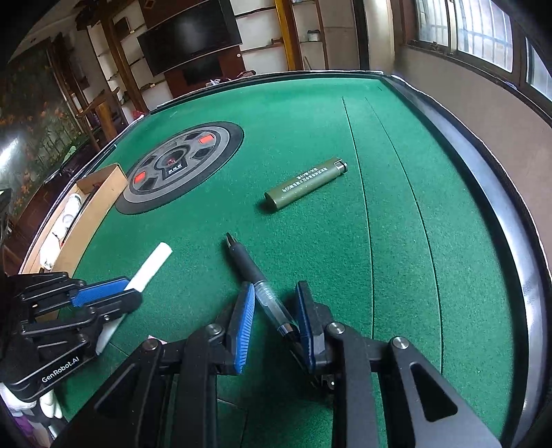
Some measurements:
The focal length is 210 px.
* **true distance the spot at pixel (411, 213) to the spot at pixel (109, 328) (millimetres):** 265
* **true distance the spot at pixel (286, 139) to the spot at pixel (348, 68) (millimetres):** 2085
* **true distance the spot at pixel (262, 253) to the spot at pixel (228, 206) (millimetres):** 64
